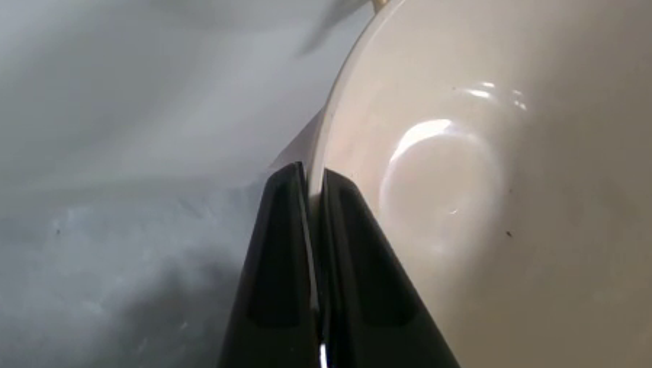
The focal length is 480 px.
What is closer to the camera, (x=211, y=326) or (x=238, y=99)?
(x=238, y=99)

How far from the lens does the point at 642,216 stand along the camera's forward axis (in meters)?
0.168

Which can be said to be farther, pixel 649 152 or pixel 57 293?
pixel 57 293

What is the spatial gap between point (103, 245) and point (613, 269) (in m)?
0.678

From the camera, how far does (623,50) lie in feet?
0.513

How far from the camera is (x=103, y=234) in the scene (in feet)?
2.262

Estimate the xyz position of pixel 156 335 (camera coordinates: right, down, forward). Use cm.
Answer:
(-25.8, 22.9, 68.7)

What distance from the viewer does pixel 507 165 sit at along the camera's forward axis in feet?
0.582

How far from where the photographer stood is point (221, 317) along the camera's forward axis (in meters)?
0.734

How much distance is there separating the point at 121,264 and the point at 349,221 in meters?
0.684

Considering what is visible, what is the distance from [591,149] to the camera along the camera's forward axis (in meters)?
0.174

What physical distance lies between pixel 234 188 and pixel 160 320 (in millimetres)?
244

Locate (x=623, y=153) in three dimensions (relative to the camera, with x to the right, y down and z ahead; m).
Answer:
(0.099, -0.010, 0.170)

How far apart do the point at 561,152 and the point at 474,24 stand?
60mm

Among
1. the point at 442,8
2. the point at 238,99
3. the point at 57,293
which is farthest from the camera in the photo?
the point at 57,293

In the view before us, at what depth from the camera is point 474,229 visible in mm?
175

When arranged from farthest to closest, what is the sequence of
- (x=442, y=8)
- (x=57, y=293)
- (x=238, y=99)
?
(x=57, y=293) > (x=238, y=99) > (x=442, y=8)

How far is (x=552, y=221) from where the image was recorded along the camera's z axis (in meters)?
0.177

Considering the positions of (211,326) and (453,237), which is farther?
(211,326)

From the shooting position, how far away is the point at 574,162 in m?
0.176

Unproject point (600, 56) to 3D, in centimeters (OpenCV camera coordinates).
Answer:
(8.5, -4.0, 16.0)

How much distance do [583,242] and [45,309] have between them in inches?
27.21

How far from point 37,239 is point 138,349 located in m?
0.221
